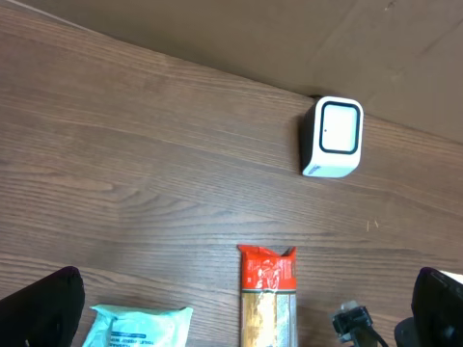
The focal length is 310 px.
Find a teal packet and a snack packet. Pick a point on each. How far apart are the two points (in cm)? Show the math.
Teal packet: pixel (127, 327), depth ≈ 40.3 cm
Snack packet: pixel (268, 268), depth ≈ 49.6 cm
Gap in the image plane ≈ 19.6 cm
Depth gap = 49.6 - 40.3 = 9.3 cm
Distance = √(gap in the image plane² + depth gap²) = √(19.6² + 9.3²) = 21.7 cm
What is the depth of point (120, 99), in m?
0.519
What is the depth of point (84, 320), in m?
0.415
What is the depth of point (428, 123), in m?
0.649
